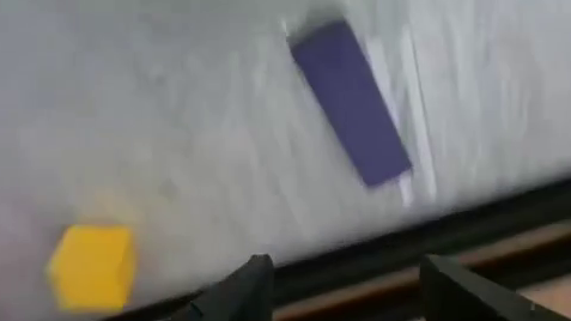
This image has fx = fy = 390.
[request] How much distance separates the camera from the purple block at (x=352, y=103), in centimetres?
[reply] ~16.9 cm
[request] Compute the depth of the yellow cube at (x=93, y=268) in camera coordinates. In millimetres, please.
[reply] ~182 mm
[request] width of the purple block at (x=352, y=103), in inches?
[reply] ~1.0 in
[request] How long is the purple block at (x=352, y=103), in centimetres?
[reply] ~7.9 cm
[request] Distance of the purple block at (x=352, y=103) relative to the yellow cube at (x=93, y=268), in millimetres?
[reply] ~141 mm
